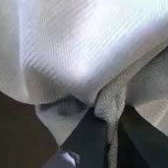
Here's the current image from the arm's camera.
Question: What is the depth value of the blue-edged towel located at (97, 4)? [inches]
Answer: roughly 3.8 in

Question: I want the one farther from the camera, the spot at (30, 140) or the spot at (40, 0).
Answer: the spot at (30, 140)

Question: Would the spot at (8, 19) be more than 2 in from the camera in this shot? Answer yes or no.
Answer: yes

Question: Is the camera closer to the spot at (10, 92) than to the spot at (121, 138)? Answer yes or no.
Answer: no

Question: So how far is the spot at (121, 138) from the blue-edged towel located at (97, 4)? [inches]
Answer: roughly 1.6 in

